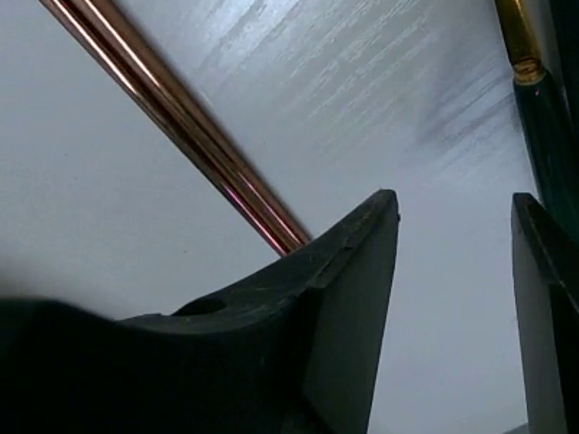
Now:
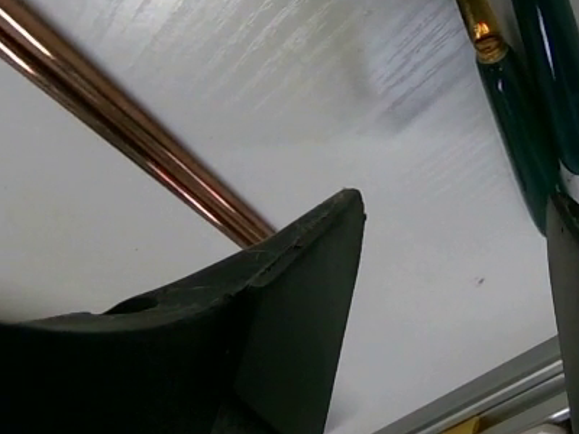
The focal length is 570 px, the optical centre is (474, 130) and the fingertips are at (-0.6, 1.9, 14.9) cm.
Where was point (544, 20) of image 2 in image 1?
out of view
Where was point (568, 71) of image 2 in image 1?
out of view
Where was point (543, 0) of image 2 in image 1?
out of view
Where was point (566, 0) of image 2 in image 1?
out of view
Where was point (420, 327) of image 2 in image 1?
[455, 366]
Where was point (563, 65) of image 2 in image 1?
out of view
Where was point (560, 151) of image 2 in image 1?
out of view
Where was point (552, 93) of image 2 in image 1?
out of view
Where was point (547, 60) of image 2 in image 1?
out of view
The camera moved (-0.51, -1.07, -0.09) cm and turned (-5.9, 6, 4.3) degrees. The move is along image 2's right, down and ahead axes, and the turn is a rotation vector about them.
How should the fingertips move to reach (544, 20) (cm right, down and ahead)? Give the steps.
Same point in image 1: out of view, so can't triangulate
Depth by eye ≈ 13.3 cm
Right of the camera = (x − centre x) × depth ÷ focal length = (544 − 474) × 13.3 ÷ 570 = 1.6 cm
Down from the camera = (y − centre y) × depth ÷ focal length = (20 − 130) × 13.3 ÷ 570 = -2.6 cm
From the fingertips = (right, down, depth) − fingertips = (1.6, -2.6, 13.3) − (-0.6, 1.9, 14.9) = (2.2, -4.5, -1.6) cm
Between the fingers? no
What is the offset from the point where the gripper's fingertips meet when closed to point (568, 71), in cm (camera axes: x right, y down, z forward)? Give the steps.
Same point in image 1: out of view, so can't triangulate
Depth by eye ≈ 14.2 cm
Right of the camera = (x − centre x) × depth ÷ focal length = (568 − 474) × 14.2 ÷ 570 = 2.3 cm
Down from the camera = (y − centre y) × depth ÷ focal length = (71 − 130) × 14.2 ÷ 570 = -1.5 cm
From the fingertips = (right, down, depth) − fingertips = (2.3, -1.5, 14.2) − (-0.6, 1.9, 14.9) = (2.9, -3.4, -0.7) cm
Between the fingers? no
